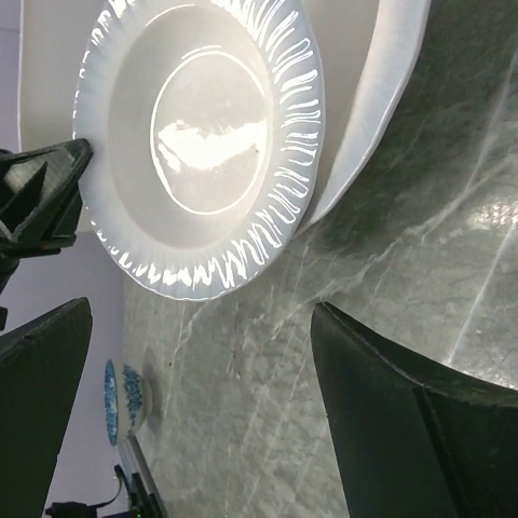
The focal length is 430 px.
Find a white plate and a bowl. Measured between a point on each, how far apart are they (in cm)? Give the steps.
White plate: pixel (199, 110), depth: about 24.6 cm
Bowl: pixel (126, 391), depth: about 56.7 cm
Difference across the image: about 28.6 cm
Depth difference = 56.7 - 24.6 = 32.1 cm
Total distance = sqrt(difference across the image^2 + depth difference^2) = sqrt(28.6^2 + 32.1^2) = 43.0 cm
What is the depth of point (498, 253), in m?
0.147
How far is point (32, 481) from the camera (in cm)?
10.3
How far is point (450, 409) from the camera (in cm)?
6.0
